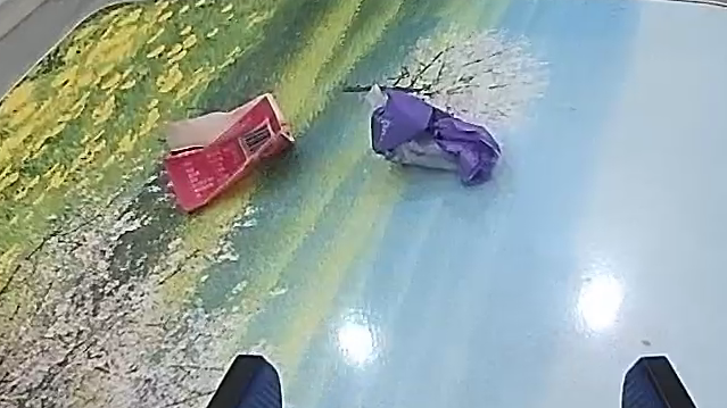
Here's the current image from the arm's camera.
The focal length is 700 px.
- After img = np.flipud(img), which side of the flattened red packet at (225, 149) is the crumpled purple wrapper at (437, 136) on, left or right?
- Right
- With x counting up from the image's left edge, would assigning the flattened red packet at (225, 149)'s x to the crumpled purple wrapper at (437, 136) by mistake give an x that is too large or too small?
- Too small
